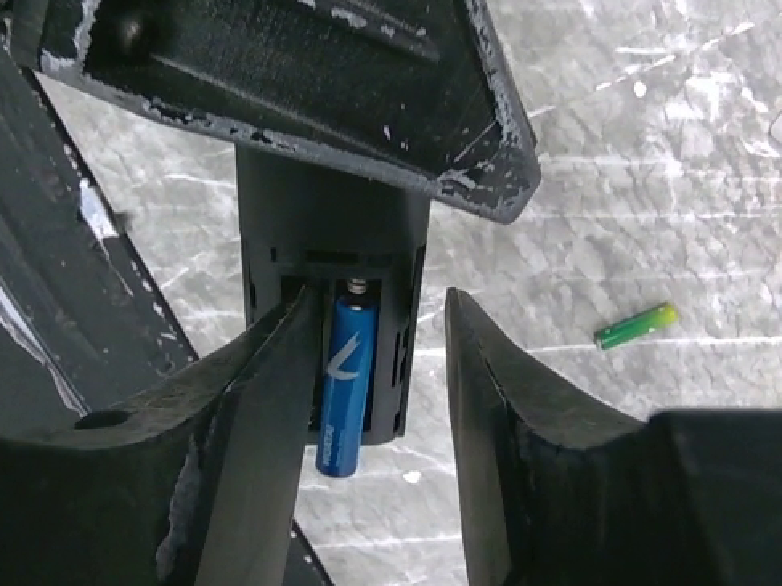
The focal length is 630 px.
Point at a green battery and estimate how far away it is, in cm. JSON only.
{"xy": [657, 317], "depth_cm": 33.8}
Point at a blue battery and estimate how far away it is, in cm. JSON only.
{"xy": [354, 317], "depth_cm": 14.2}
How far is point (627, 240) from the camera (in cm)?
33.0
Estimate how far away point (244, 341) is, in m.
0.108
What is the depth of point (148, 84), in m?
0.095
